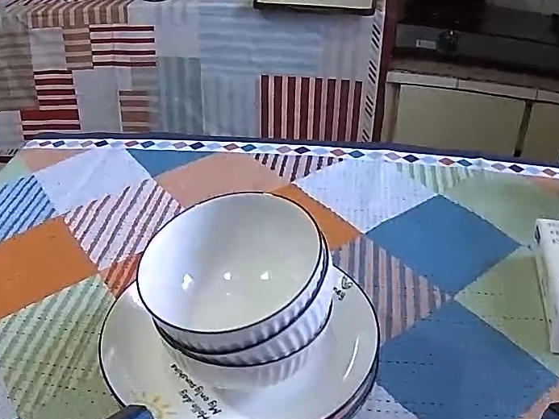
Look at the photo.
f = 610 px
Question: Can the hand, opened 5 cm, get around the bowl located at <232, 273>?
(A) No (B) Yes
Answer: A

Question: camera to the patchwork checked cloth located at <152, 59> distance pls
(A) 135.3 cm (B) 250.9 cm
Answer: A

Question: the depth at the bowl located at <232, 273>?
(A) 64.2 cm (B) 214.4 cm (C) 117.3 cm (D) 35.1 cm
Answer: D

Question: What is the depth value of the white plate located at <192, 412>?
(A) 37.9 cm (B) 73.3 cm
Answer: A

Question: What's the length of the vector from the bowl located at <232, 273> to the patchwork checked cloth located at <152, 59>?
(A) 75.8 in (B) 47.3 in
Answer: B

